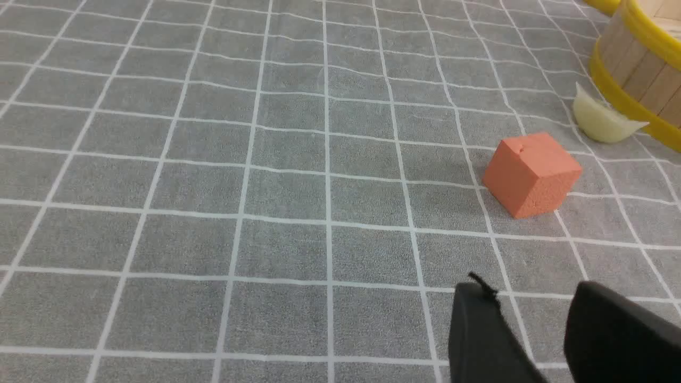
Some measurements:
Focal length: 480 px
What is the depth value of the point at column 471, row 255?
The point at column 471, row 255 sits about 26.7cm away.
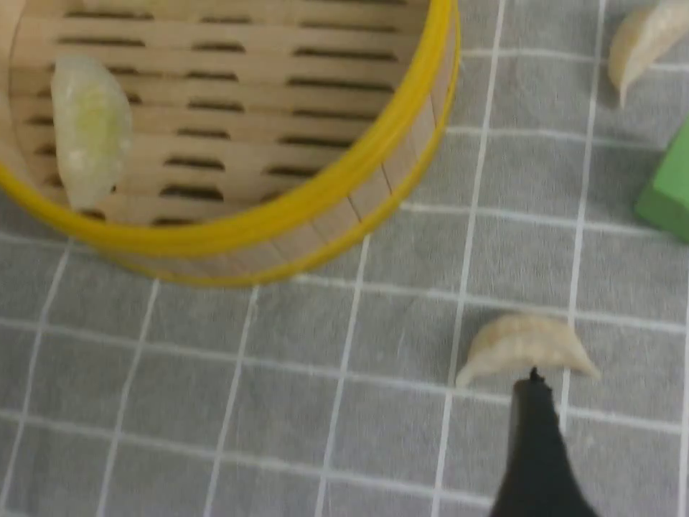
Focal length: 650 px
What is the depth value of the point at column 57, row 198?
The point at column 57, row 198 sits about 29.3cm away.
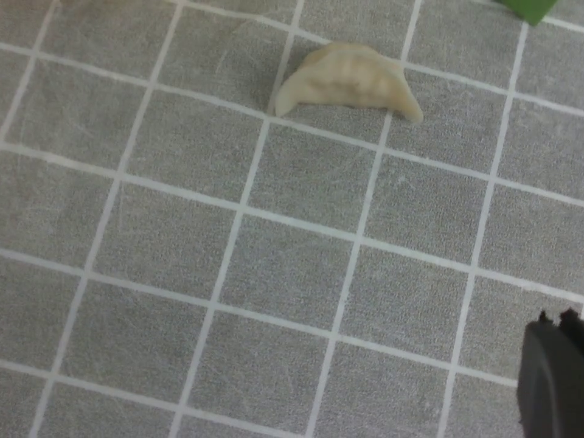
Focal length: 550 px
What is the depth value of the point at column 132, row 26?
The point at column 132, row 26 sits about 23.7cm away.
